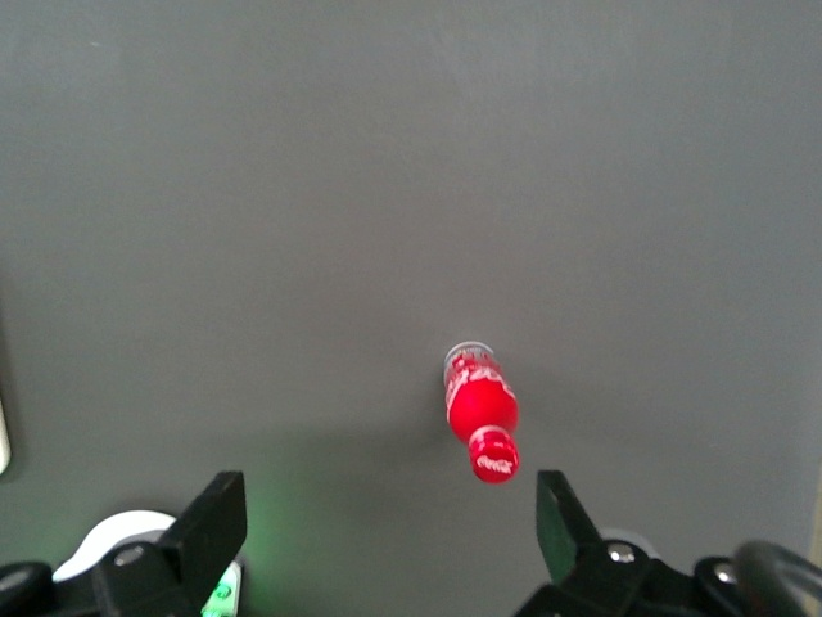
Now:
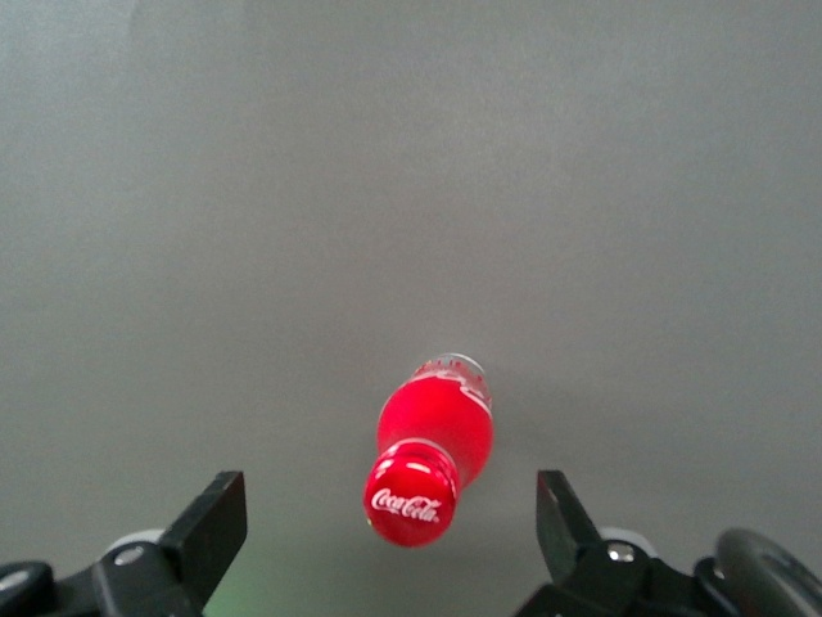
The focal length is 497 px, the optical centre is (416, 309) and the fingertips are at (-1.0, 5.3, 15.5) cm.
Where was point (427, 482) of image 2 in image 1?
[505, 453]
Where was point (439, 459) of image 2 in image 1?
[508, 439]
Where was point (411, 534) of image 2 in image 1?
[496, 478]
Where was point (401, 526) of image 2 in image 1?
[492, 474]
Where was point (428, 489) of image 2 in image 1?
[505, 456]
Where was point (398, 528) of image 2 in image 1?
[490, 476]
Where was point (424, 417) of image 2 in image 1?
[492, 411]
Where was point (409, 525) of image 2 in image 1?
[495, 474]
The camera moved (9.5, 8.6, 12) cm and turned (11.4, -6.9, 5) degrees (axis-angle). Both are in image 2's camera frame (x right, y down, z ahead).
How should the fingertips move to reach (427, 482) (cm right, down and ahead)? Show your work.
In image 1: (505, 453)
Lens distortion: small
Without the rotation = (505, 453) rotated by (-11.4, 6.9, -5) degrees = (597, 563)
Shift in x = 597 - 427 = 170 px
Pixels from centre = 597 - 416 = 181 px
Depth = (focal length * move right - pixels from centre * move ahead) / shift = (497 * 9.5 - 181 * 12) / 170 = (4721.5 - 2172) / 170 = 2549.5 / 170 = 15.0 cm
Right of the camera = (x - centre x) * depth / focal length = (427 - 416) * 15.0 / 497 = 0.3 cm
Down from the camera = (y - centre y) * depth / focal length = (482 - 309) * 15.0 / 497 = 5.2 cm
Offset = (right, down, depth) - fingertips = (0.3, 5.2, 15.0) - (-1.0, 5.3, 15.5) = (1.3, -0.1, -0.5) cm
If I closed now, would that point be between the fingertips? yes
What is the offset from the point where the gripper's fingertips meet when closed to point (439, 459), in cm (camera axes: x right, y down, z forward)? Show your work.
In image 1: (508, 439)
Lens distortion: small
Without the rotation = (508, 439) rotated by (-11.4, 6.9, -5) degrees = (598, 546)
Shift in x = 598 - 439 = 159 px
Pixels from centre = 598 - 416 = 182 px
Depth = (focal length * move right - pixels from centre * move ahead) / shift = (497 * 9.5 - 182 * 12) / 159 = (4721.5 - 2184) / 159 = 2537.5 / 159 = 16.0 cm
Right of the camera = (x - centre x) * depth / focal length = (439 - 416) * 16.0 / 497 = 0.7 cm
Down from the camera = (y - centre y) * depth / focal length = (459 - 309) * 16.0 / 497 = 4.8 cm
Offset = (right, down, depth) - fingertips = (0.7, 4.8, 16.0) - (-1.0, 5.3, 15.5) = (1.7, -0.5, 0.5) cm
If I closed now, would that point be between the fingertips? maybe
